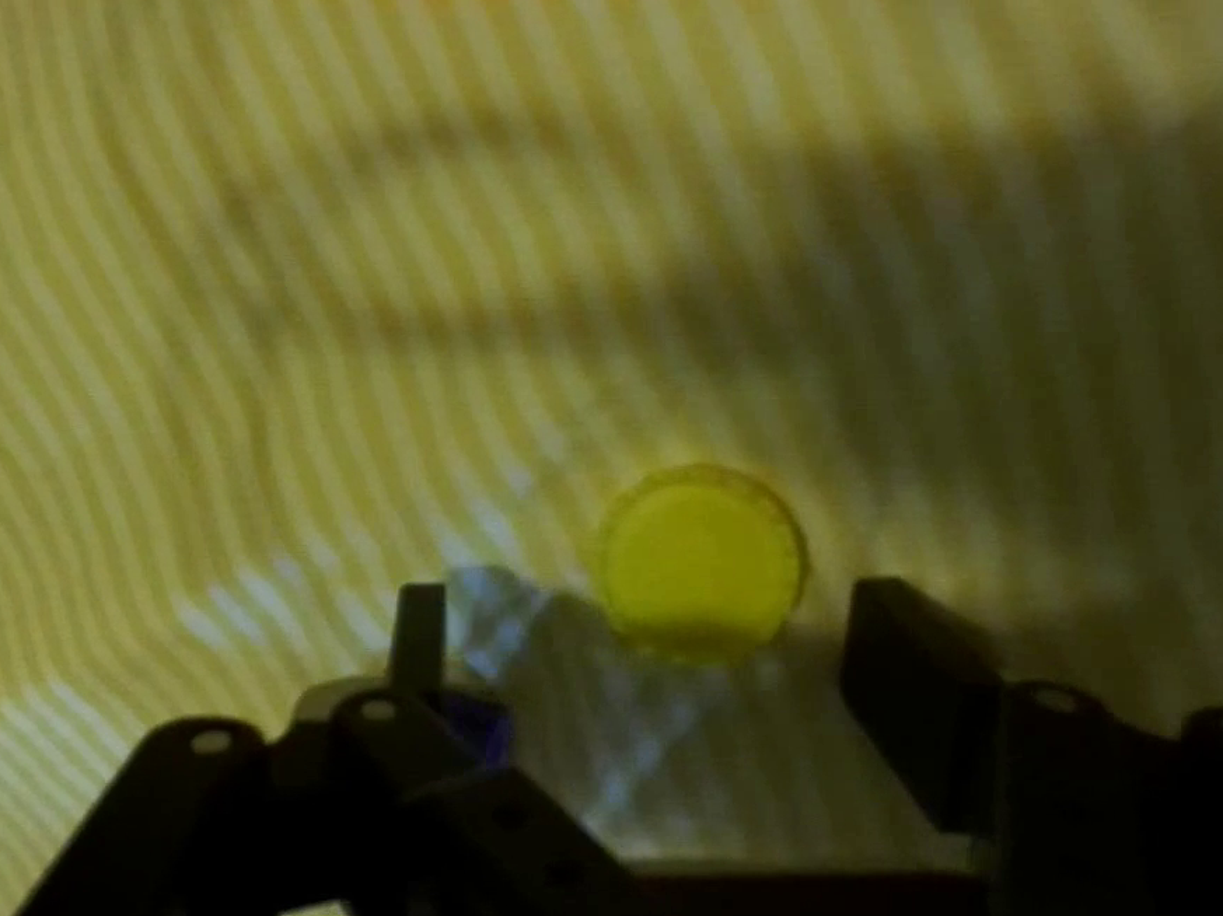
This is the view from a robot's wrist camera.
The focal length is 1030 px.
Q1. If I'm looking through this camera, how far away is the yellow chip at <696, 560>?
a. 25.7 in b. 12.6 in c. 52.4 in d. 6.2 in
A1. d.

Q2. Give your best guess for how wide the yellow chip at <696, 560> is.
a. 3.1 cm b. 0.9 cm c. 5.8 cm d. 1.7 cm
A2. a.

